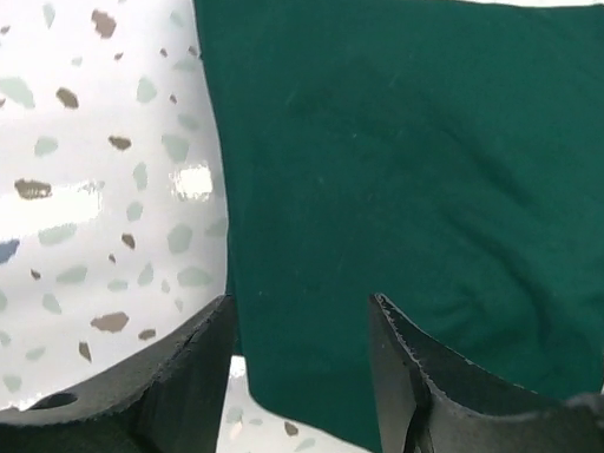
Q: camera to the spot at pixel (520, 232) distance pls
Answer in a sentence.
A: From the viewpoint of this photo, the spot at pixel (520, 232) is 11.1 in away.
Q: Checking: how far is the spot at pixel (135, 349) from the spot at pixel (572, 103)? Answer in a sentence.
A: From the spot at pixel (135, 349) to the spot at pixel (572, 103) it is 12.7 in.
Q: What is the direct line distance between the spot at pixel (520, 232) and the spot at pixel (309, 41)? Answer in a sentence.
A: Taking depth into account, the spot at pixel (520, 232) and the spot at pixel (309, 41) are 6.8 in apart.
